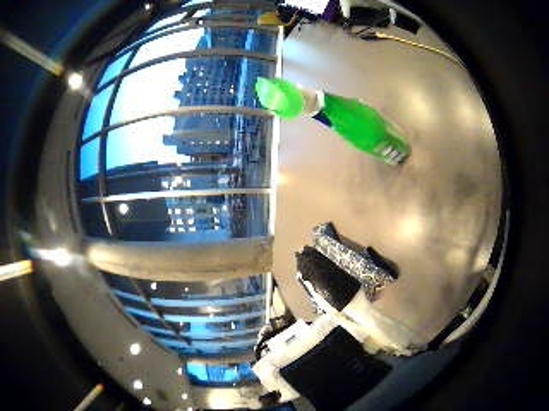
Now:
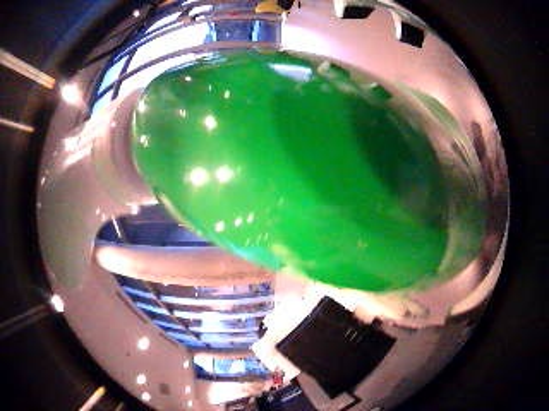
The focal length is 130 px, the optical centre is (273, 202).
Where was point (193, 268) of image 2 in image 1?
[185, 261]
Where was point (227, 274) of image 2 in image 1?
[220, 267]
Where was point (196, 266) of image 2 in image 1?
[189, 259]
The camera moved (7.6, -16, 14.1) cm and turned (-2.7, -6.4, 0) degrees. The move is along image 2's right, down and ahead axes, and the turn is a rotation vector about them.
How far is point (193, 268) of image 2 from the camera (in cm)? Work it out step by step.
In image 1: (185, 261)
Lens distortion: too large to triangulate
Estimated depth ≈ 143.0 cm
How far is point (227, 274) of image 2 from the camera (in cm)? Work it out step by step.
In image 1: (220, 267)
Lens distortion: too large to triangulate
Estimated depth ≈ 152.0 cm
